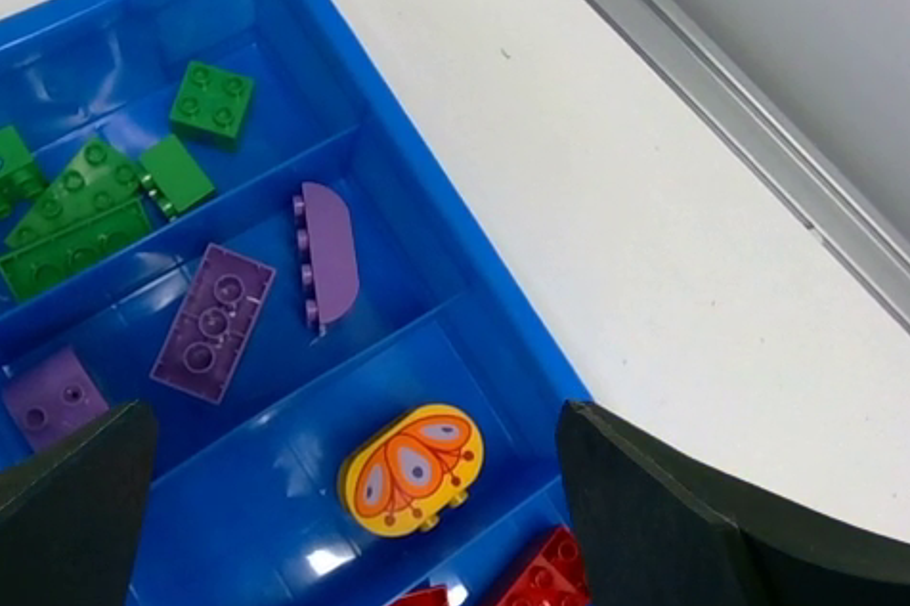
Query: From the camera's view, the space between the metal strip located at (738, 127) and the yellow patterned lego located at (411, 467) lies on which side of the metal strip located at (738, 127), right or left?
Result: Left.
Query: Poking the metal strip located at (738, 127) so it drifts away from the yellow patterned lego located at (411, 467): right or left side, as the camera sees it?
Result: Left.
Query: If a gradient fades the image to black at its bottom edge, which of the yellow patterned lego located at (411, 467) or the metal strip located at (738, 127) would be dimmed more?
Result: The yellow patterned lego.
